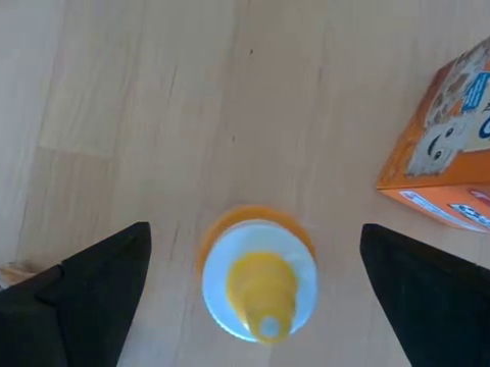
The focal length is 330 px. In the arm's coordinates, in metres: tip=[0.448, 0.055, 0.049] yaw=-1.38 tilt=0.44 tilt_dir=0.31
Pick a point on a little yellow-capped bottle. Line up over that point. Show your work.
Little yellow-capped bottle: at (259, 274)
Spot straight below the gripper: (260, 237)
Gap right in the picture ≈ -0.002 m
Gap up in the picture ≈ -0.005 m
Picture right, in the arm's axes = (cos(yaw), sin(yaw)) = (cos(-1.38), sin(-1.38)) = (0.190, -0.982)
Picture up, in the arm's axes = (-sin(yaw), cos(yaw)) = (0.982, 0.190)
Move = gap right × picture right + gap up × picture up = -0.002 × (0.190, -0.982) + (-0.005) × (0.982, 0.190) = (-0.005, 0.001) m
New position = tip + move = (0.448, 0.055) + (-0.005, 0.001) = (0.443, 0.056) m
Distance to move = √((-0.005)² + 0.001²) = 0.005 m
Lined up already (within 0.02 m)? 0.005 < 0.02, so yes
